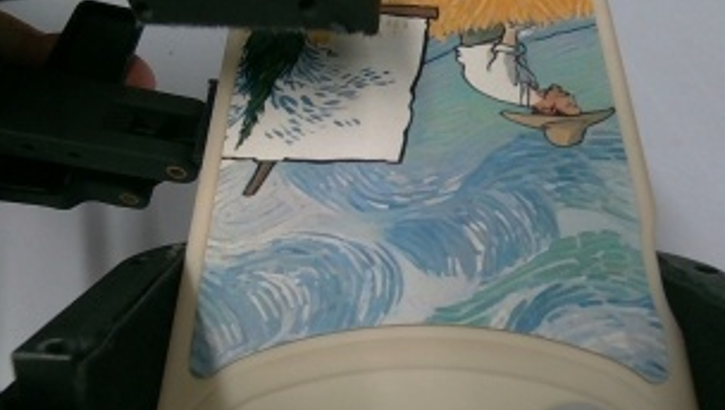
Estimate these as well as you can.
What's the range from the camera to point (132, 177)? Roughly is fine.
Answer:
Point (132, 177) is at a depth of 13 cm.
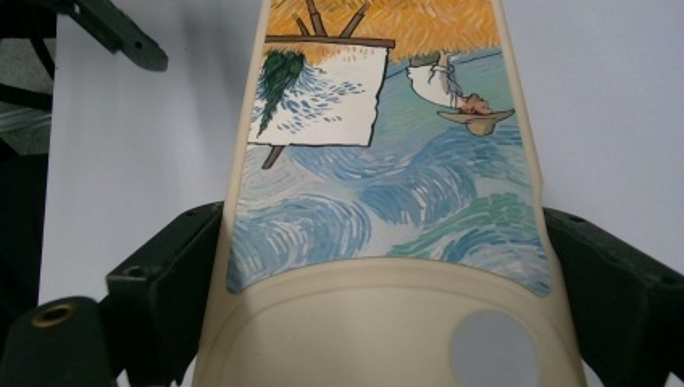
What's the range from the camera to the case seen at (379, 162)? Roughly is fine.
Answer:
The case seen at (379, 162) is at a depth of 8 cm.
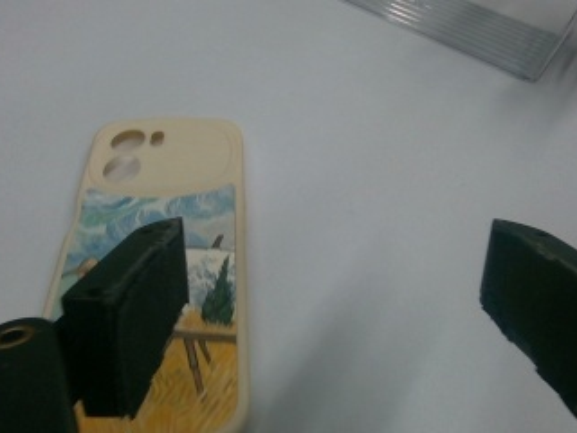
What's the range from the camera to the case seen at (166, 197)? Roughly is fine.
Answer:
The case seen at (166, 197) is at a depth of 20 cm.
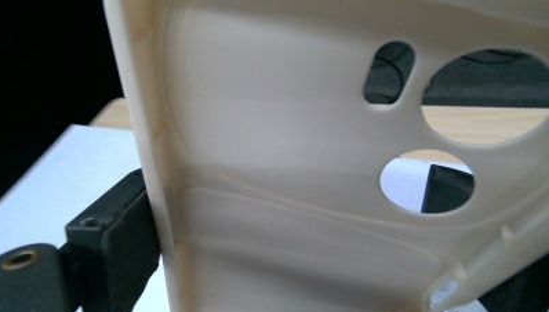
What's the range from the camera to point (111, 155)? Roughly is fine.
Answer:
Point (111, 155) is at a depth of 46 cm.
